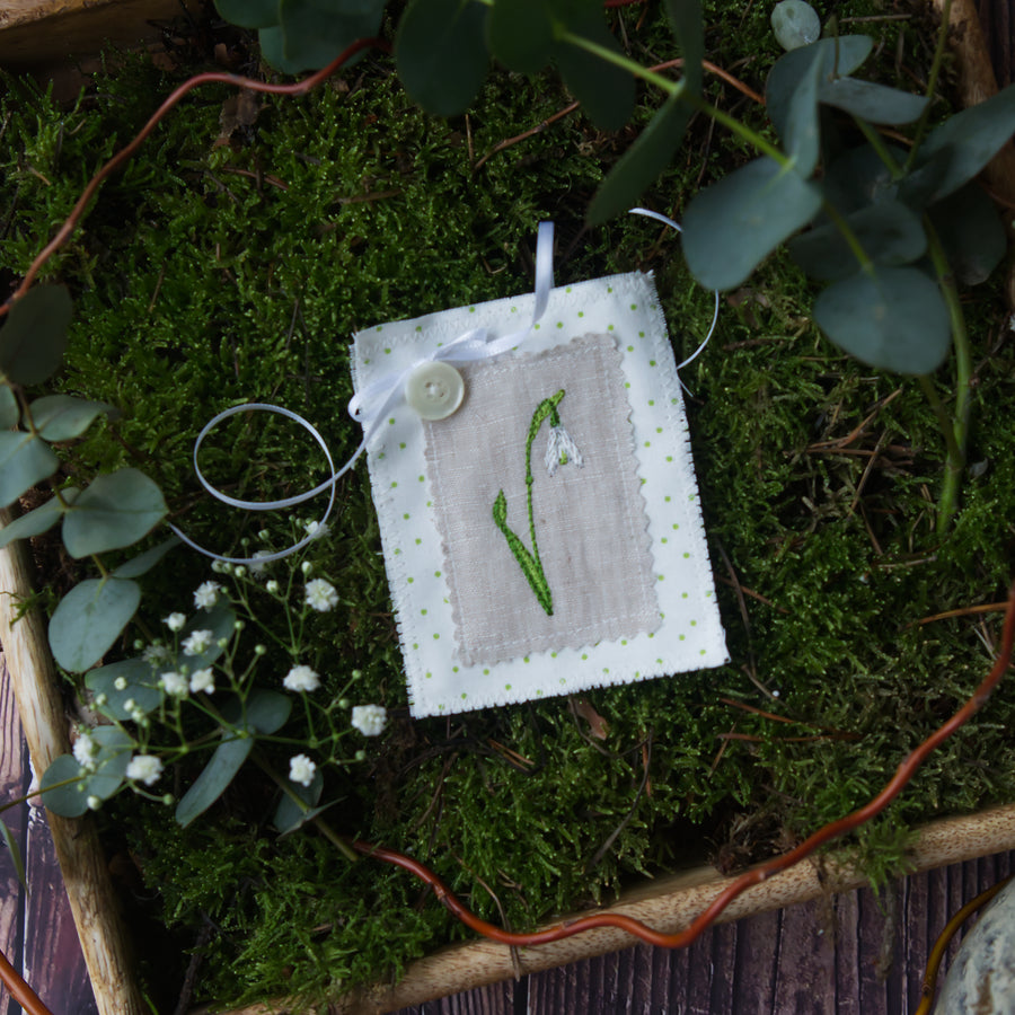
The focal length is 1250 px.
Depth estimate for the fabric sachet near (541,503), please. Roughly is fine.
approx. 29 centimeters
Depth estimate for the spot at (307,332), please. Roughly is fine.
approx. 29 centimeters
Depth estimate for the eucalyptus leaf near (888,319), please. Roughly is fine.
approx. 24 centimeters
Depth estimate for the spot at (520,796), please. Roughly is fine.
approx. 29 centimeters
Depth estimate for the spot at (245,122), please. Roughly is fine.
approx. 29 centimeters
